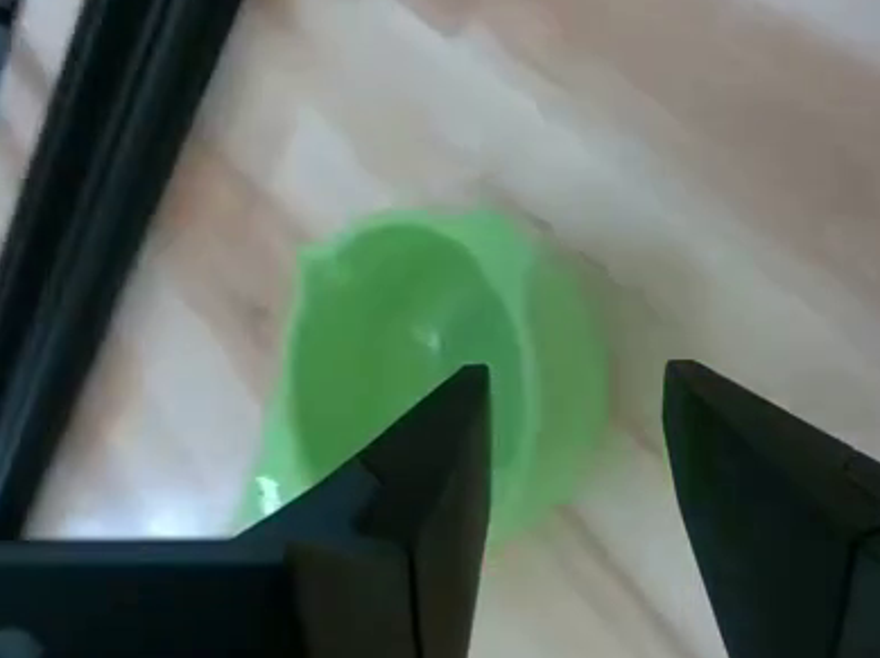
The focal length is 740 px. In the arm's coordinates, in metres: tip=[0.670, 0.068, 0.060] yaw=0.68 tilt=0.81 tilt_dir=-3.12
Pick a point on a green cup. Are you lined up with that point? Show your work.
Green cup: pixel (437, 292)
Spot straight below the gripper: (716, 383)
Error right in the image: about -0.069 m
Error up in the image: about 0.021 m
Image right, in the arm's axes = (cos(yaw), sin(yaw)) = (cos(0.68), sin(0.68)) = (0.778, 0.629)
Image up, in the arm's axes = (-sin(yaw), cos(yaw)) = (-0.629, 0.778)
Move = error right * image right + error up * image up = -0.069 * (0.778, 0.629) + 0.021 * (-0.629, 0.778) = (-0.067, -0.027) m
Target = tip + move = (0.670, 0.068) + (-0.067, -0.027) = (0.603, 0.041) m
Length of the move = sqrt((-0.067)^2 + (-0.027)^2) = 0.072 m
Lined up (within 0.02 m)? 0.072 >= 0.02, so no
